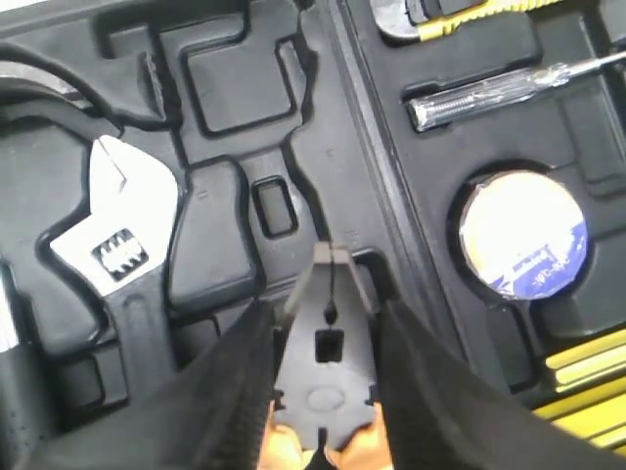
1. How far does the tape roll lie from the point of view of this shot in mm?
193 millimeters
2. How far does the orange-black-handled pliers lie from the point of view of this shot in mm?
109 millimeters
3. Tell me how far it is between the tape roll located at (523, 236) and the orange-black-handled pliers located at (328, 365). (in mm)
120 millimeters
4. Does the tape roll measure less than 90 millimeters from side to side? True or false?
true
